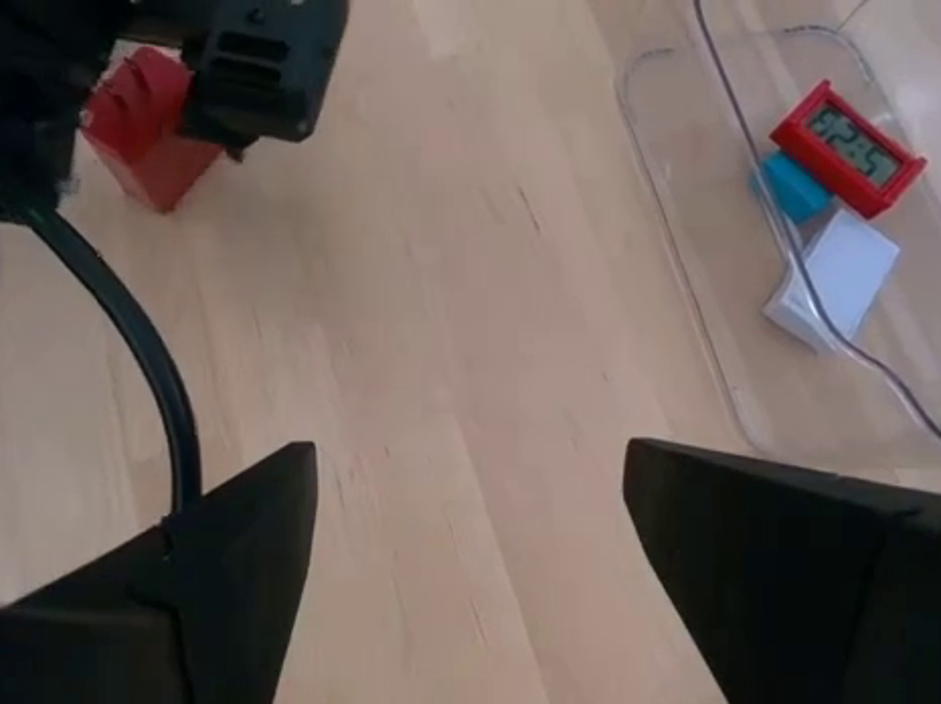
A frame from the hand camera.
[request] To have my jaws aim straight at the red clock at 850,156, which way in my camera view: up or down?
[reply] up
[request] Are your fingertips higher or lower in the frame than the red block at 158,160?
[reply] Lower.
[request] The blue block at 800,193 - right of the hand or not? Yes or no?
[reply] Yes.
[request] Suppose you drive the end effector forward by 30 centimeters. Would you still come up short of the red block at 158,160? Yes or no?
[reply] No.
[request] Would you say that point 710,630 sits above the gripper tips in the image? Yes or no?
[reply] No.
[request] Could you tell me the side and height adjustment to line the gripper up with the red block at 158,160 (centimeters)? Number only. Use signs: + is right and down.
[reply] [-12.0, -3.8]
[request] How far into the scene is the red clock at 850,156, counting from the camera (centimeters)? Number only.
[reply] 30.9
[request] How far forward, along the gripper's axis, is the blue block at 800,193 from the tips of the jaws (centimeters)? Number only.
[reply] 23.4
